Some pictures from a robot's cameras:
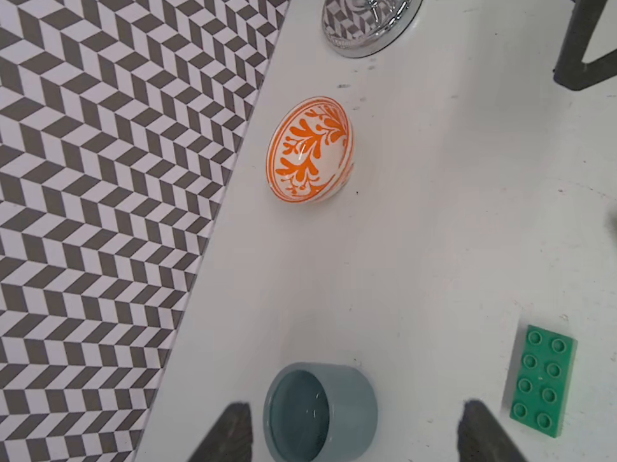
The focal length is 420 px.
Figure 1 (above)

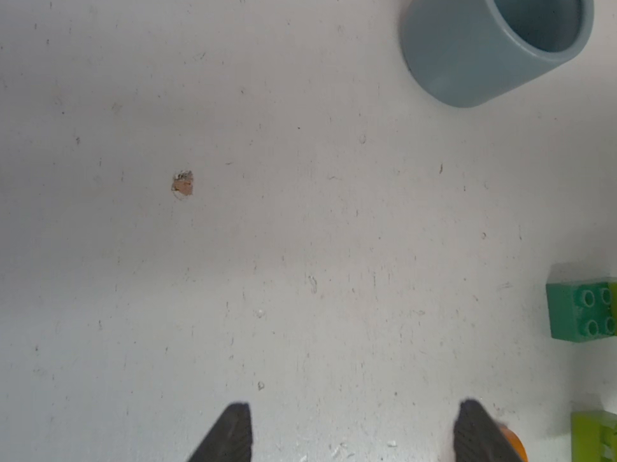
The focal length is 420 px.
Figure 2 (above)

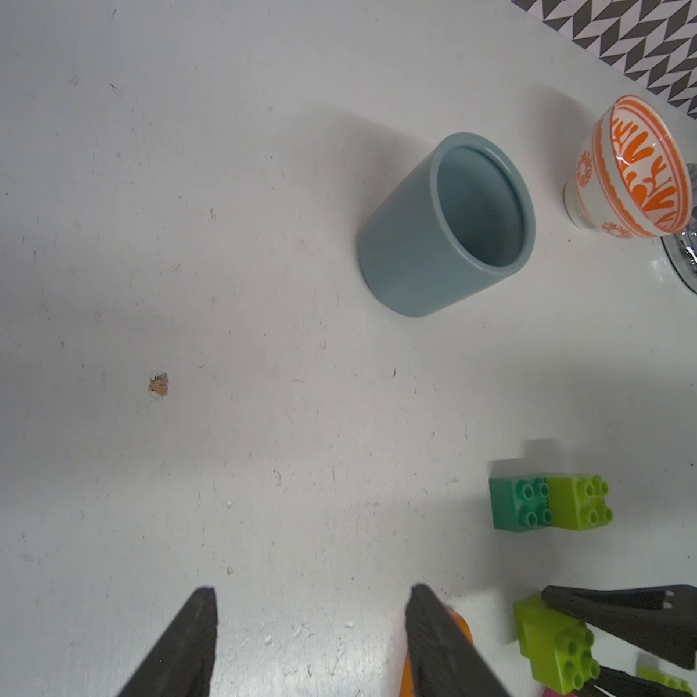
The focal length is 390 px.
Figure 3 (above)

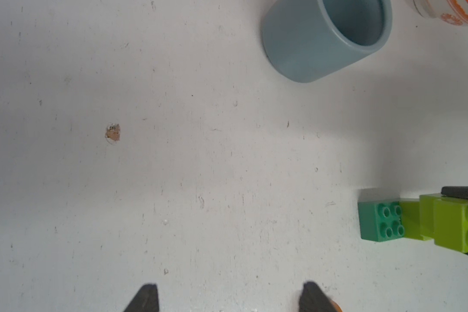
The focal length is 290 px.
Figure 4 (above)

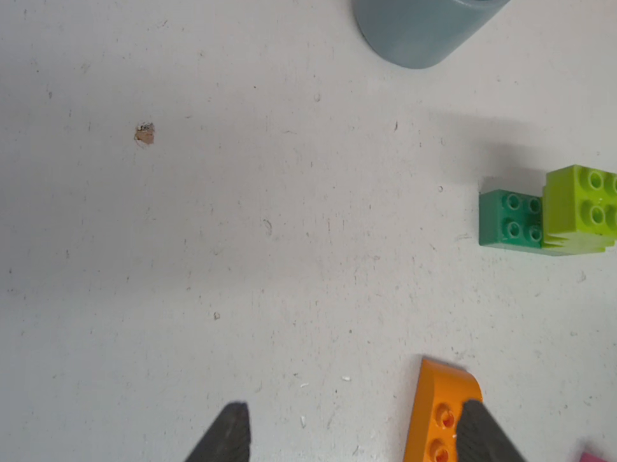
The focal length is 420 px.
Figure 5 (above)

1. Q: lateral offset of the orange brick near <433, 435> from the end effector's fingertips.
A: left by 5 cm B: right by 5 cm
B
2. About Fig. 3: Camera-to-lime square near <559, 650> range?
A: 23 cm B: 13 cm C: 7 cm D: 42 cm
A
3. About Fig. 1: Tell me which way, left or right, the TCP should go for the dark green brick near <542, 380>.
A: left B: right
B
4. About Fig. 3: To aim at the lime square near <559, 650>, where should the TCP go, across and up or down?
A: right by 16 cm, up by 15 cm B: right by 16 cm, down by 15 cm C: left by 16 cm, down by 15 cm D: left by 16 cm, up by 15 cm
B
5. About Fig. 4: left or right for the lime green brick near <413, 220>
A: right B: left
A
